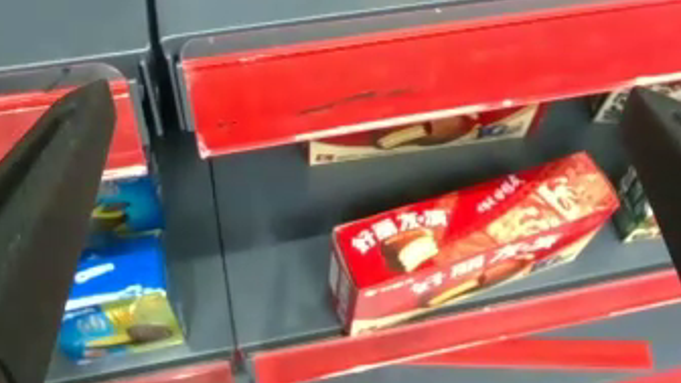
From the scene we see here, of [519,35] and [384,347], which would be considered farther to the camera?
[384,347]

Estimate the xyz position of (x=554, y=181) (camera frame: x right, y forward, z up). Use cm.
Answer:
(16.5, 51.5, 0.9)

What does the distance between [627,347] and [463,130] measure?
46.8 cm

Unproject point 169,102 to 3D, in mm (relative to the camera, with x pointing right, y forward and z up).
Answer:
(-61, 232, 32)

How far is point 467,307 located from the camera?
22.50 inches

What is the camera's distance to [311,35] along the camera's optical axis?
0.219 m

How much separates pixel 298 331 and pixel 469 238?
0.542 feet

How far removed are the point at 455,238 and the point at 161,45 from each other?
32.4 cm

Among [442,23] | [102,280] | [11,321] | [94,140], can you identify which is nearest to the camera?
[11,321]

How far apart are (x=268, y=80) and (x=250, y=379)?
396mm

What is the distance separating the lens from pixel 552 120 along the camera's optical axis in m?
0.660

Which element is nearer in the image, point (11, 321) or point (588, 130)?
point (11, 321)

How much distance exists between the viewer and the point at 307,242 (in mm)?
592

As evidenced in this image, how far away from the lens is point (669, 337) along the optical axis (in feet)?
3.011

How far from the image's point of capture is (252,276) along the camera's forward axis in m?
0.576

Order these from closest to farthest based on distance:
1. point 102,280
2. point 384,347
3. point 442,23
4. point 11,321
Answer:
point 11,321
point 442,23
point 102,280
point 384,347

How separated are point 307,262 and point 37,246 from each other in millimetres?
501

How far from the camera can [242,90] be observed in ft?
0.727

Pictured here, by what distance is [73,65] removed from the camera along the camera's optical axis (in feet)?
0.675

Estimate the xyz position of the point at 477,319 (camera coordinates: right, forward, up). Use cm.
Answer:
(11.6, 57.7, -10.7)

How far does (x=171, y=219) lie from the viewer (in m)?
0.595

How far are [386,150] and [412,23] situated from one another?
409mm
